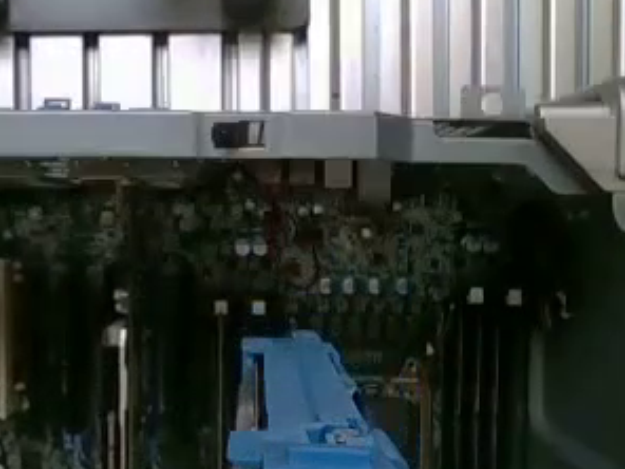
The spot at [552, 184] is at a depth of 33.2 cm.
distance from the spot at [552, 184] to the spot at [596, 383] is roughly 11.3 cm
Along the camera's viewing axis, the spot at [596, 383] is 39.3 cm out.
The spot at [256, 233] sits 45.7 cm from the camera.
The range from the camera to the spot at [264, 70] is 47.2 cm.
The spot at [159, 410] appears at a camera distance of 45.2 cm.
